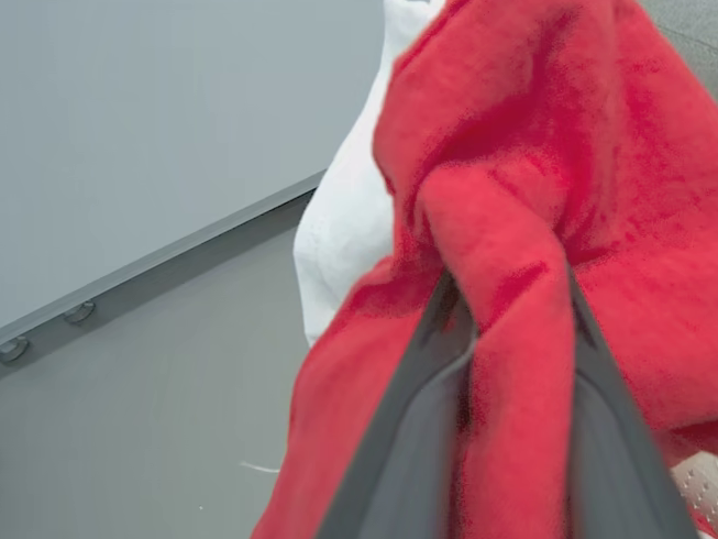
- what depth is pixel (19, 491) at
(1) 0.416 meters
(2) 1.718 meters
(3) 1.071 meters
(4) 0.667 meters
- (4) 0.667 meters
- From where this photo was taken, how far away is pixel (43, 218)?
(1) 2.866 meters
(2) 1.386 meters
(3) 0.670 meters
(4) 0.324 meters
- (3) 0.670 meters
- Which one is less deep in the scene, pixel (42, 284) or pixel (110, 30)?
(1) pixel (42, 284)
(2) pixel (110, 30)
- (2) pixel (110, 30)
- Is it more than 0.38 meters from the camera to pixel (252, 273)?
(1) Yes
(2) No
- (1) Yes
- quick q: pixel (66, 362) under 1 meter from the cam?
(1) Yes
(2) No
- (1) Yes
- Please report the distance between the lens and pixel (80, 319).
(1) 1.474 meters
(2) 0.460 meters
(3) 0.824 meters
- (3) 0.824 meters
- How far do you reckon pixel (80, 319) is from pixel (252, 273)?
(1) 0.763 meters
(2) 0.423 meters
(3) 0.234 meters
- (3) 0.234 meters
